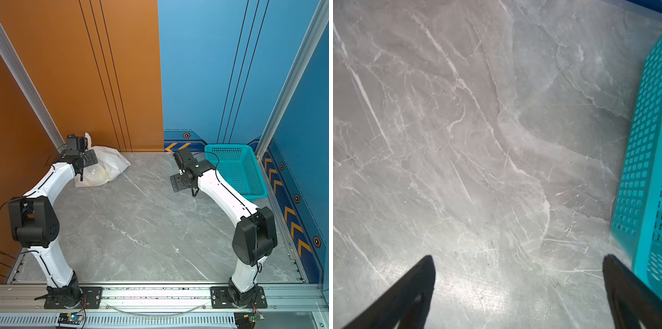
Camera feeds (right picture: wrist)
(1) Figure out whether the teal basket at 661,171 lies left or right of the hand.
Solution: right
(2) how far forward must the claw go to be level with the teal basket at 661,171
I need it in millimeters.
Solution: 92 millimeters
